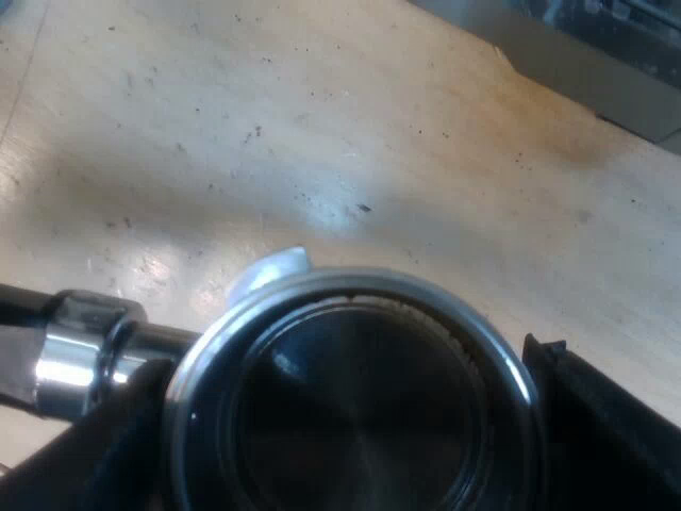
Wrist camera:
Seen from the camera, of the grey casing at <575, 53> and the metal holder at <356, 405> the further one is the grey casing.
The camera sees the point at <598, 93> at a depth of 21.7 centimetres.
Measured from the camera, the farther of the point at <53, 22> and the point at <432, 300> is the point at <53, 22>.
Looking through the camera, the point at <516, 267> is about 25.3 centimetres away.
Measured from the camera, the point at <445, 36> is 24.5 centimetres away.
The camera sees the point at <431, 264> at a depth of 25.6 centimetres.
The depth of the point at <436, 251> is 25.5 centimetres.
